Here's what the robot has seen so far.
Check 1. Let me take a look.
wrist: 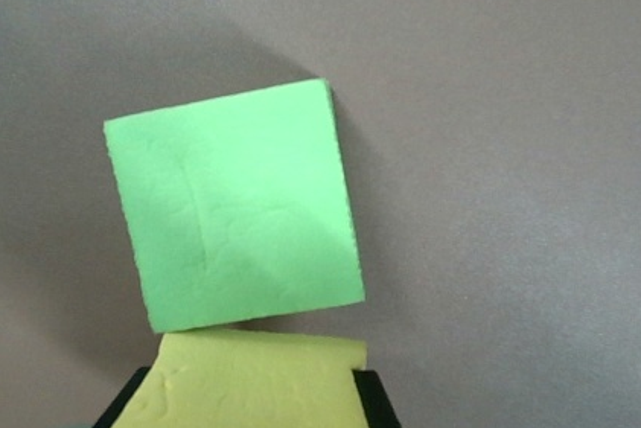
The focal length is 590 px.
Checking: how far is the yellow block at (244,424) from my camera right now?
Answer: approx. 12.4 cm
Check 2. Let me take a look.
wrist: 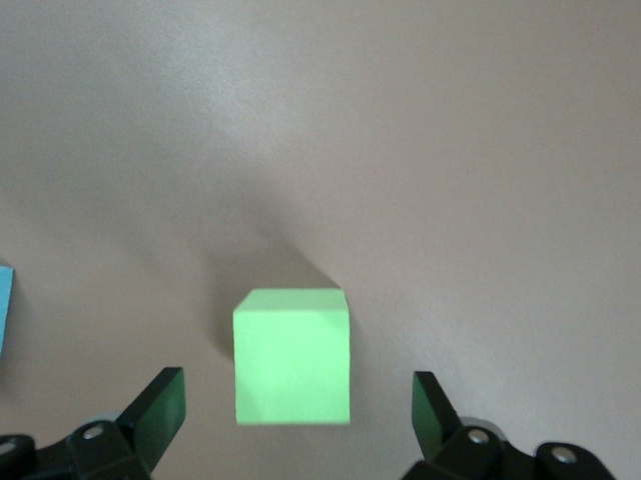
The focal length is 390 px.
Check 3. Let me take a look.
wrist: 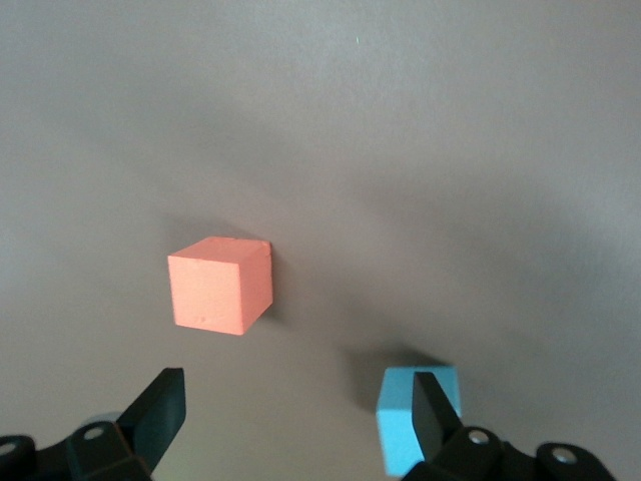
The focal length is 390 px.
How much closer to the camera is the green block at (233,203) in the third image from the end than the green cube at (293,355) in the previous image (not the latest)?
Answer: 4.5 cm
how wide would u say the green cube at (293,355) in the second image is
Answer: approx. 5.9 cm
